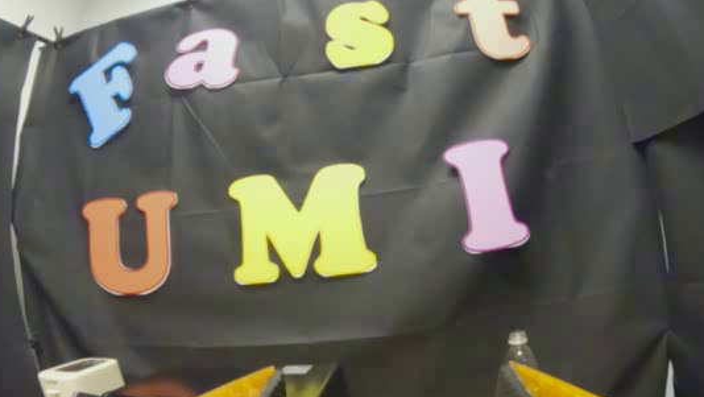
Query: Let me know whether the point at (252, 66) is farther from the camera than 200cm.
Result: no
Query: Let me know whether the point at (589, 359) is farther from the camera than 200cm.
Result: no
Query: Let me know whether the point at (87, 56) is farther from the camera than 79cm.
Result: yes
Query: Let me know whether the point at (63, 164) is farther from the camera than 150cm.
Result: no
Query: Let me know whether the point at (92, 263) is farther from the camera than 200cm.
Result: no
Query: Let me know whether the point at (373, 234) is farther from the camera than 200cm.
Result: no
